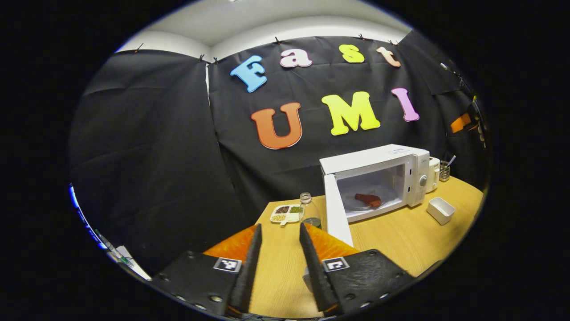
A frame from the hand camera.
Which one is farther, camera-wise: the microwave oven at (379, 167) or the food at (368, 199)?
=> the food
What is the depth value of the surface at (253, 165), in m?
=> ~0.828 meters
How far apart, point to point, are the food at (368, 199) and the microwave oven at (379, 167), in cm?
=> ~18.4 centimeters
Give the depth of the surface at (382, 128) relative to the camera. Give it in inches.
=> ~28.1 inches
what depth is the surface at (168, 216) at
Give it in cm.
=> ~46.4 centimeters
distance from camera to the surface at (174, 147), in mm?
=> ~557 millimeters
